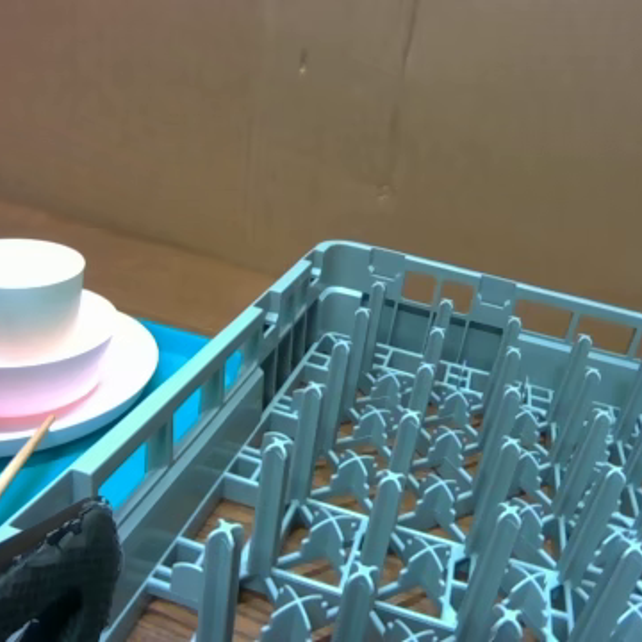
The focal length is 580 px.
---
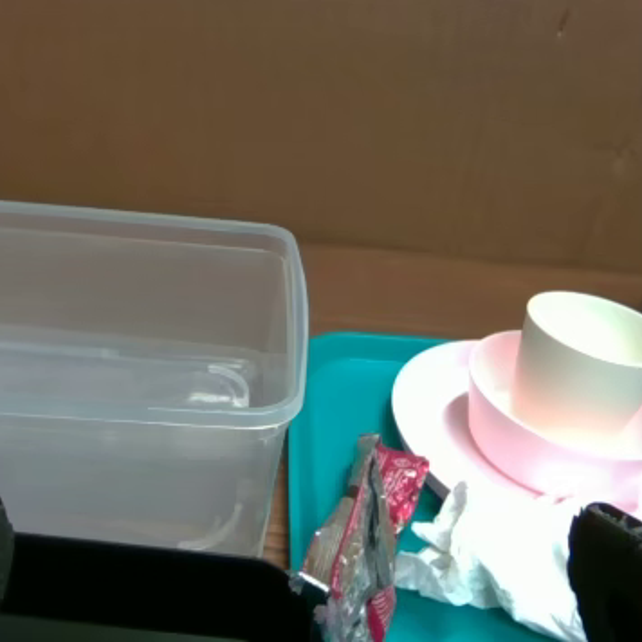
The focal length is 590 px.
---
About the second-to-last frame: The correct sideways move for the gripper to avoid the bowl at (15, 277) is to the right.
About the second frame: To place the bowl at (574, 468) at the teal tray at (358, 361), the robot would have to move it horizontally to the left in the image.
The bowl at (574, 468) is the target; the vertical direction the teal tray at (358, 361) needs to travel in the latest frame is down.
